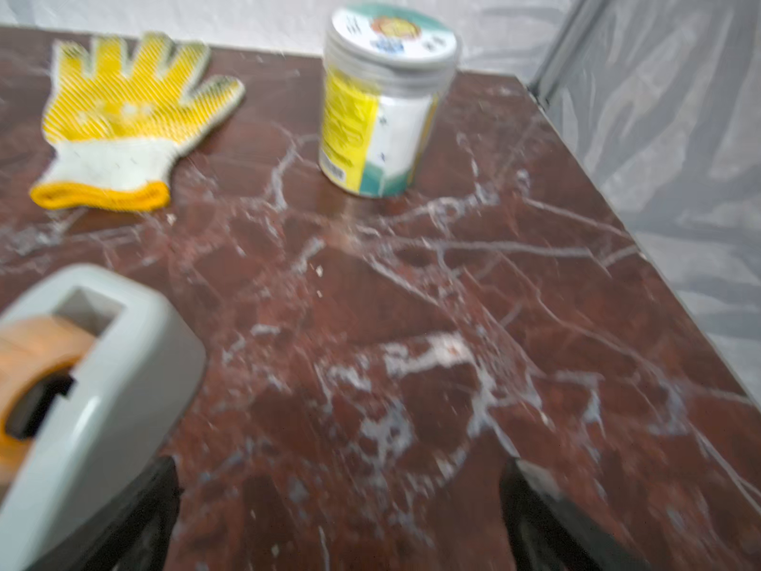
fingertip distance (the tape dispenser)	91mm
